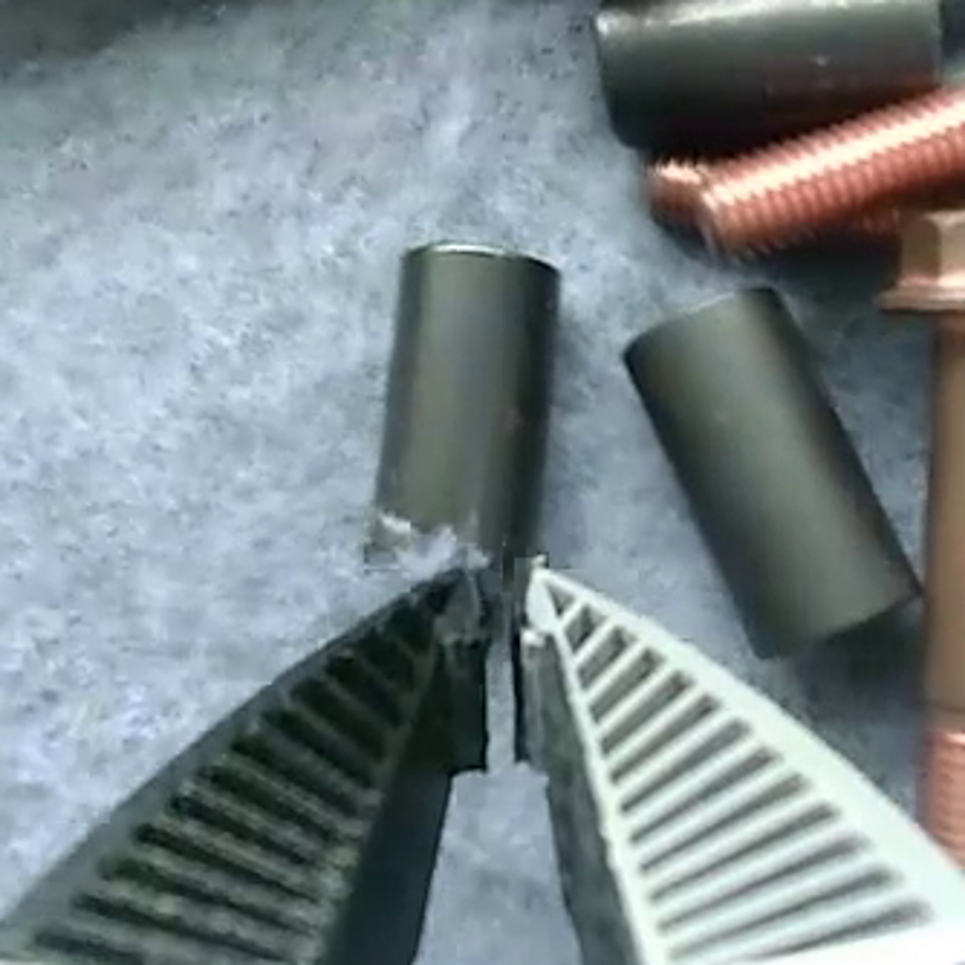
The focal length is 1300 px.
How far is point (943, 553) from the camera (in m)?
0.122
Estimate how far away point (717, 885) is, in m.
0.087
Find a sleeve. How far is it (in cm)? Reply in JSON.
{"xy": [469, 394], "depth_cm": 13.2}
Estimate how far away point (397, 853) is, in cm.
10.4
